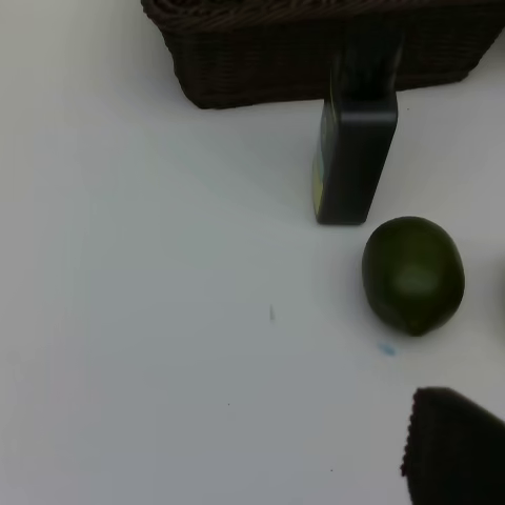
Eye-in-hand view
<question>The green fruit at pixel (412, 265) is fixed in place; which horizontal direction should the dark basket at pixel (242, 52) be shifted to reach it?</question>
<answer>right</answer>
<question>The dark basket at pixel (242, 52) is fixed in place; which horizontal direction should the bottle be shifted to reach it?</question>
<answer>left</answer>
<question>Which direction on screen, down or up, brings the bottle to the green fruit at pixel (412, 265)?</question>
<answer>down</answer>
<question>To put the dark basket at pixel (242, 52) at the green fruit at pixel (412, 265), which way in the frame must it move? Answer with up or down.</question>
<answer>down</answer>
